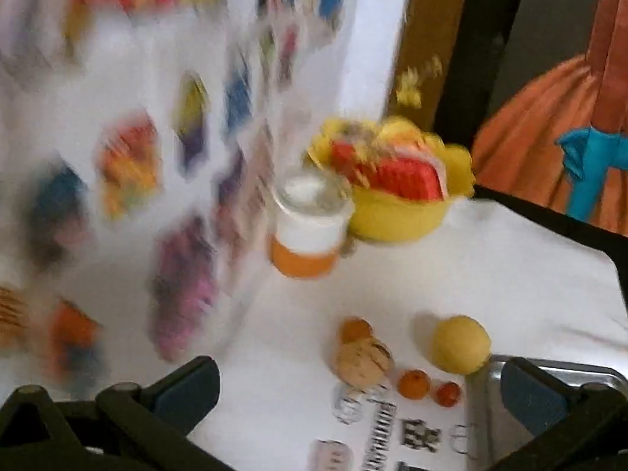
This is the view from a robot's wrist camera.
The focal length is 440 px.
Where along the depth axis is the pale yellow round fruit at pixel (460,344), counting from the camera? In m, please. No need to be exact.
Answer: 0.40 m.
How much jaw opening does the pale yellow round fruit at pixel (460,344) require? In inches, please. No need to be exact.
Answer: 2 in.
